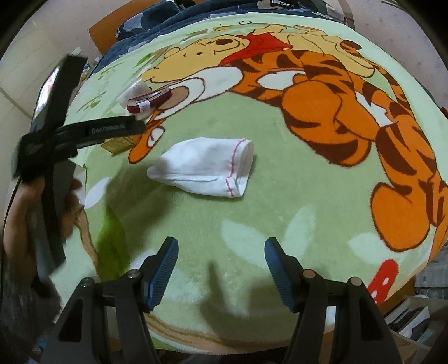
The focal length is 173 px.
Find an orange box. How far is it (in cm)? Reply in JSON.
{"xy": [119, 144], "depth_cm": 28.7}
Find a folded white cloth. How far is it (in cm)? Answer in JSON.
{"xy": [207, 166], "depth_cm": 19.5}
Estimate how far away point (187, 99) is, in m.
0.30
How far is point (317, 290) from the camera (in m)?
0.06
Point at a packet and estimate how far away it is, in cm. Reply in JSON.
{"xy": [137, 89], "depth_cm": 31.0}
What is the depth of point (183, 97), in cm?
30.7
